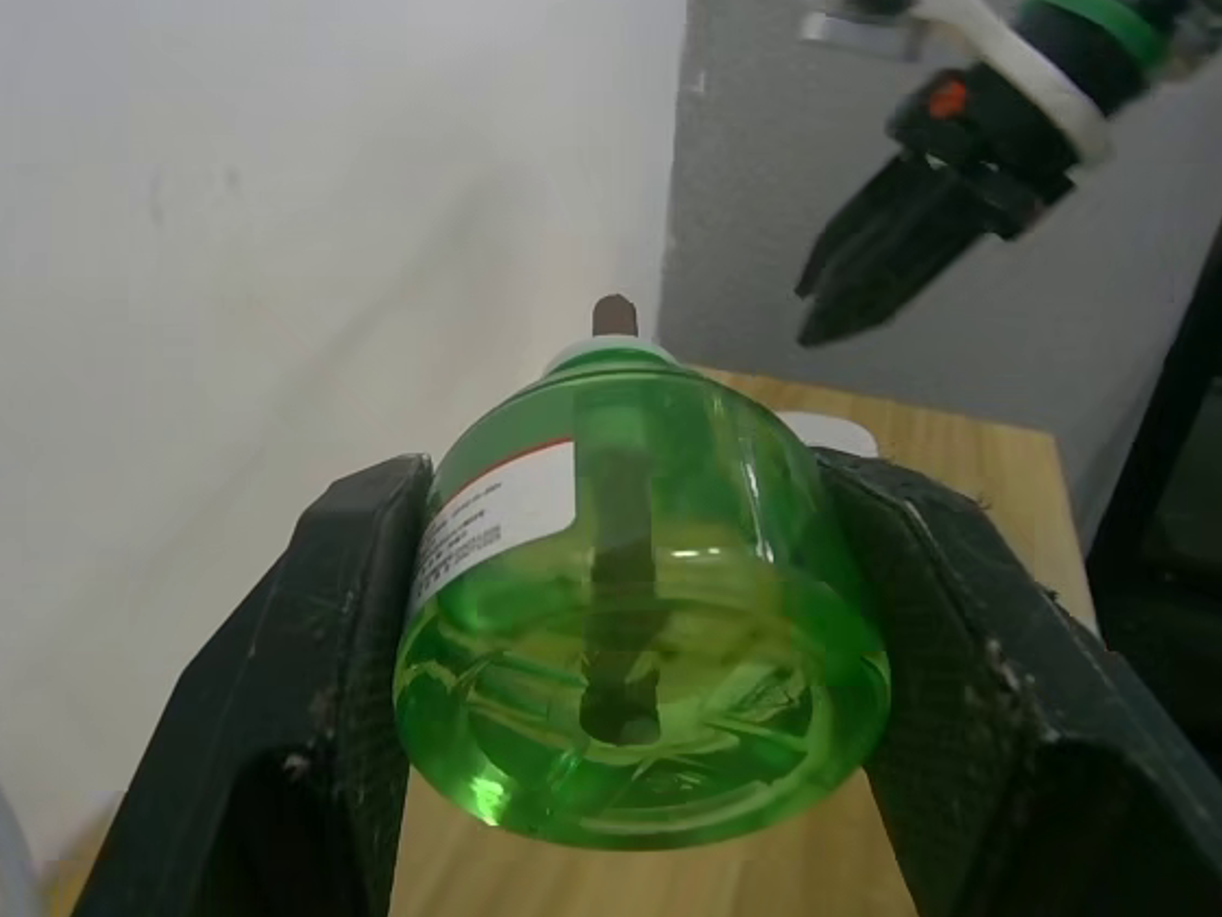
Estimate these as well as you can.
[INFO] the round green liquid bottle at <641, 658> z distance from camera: 7.0 cm.
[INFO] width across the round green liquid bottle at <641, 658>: 4.0 cm.
